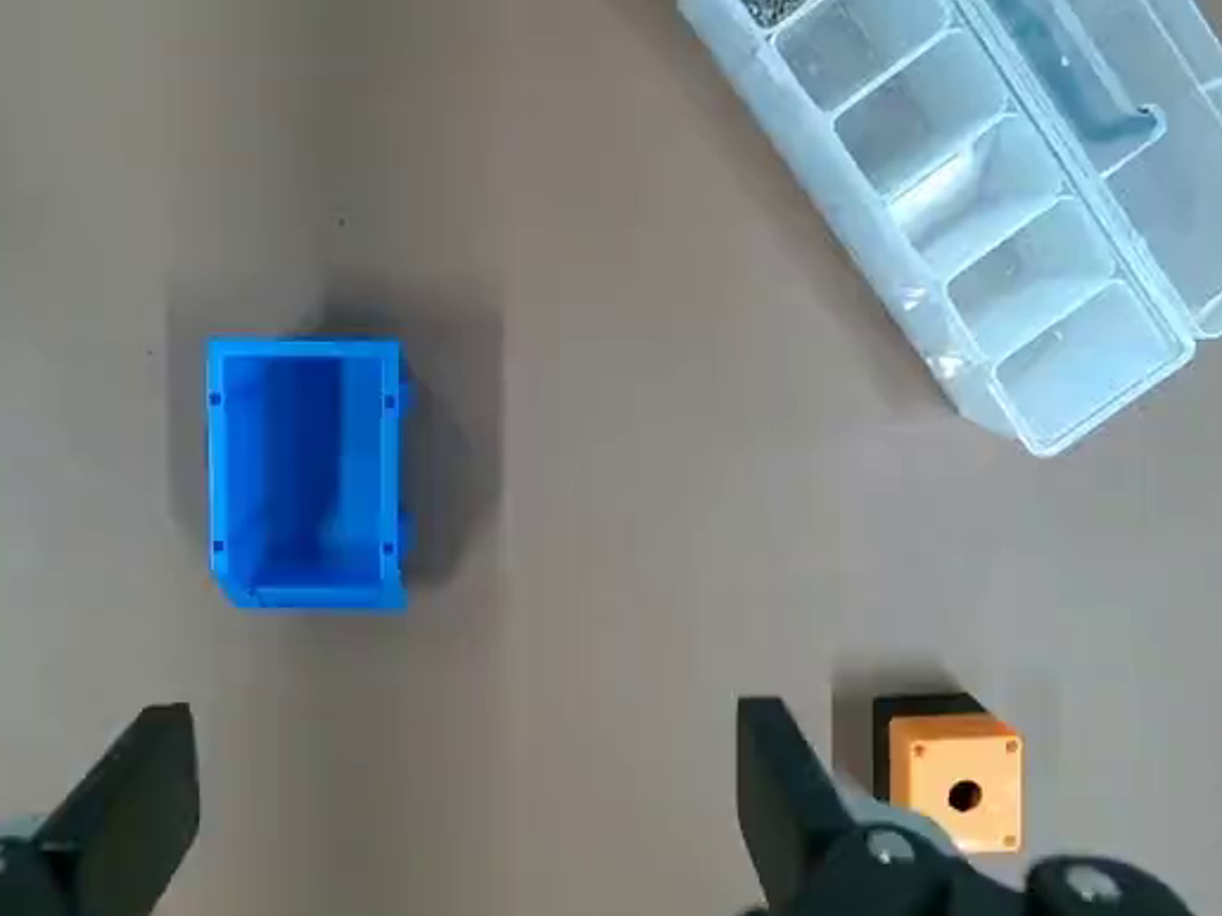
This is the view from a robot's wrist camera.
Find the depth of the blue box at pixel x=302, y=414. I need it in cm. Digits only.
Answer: 60.8
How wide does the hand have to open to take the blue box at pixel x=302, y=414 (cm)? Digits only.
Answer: 11.2
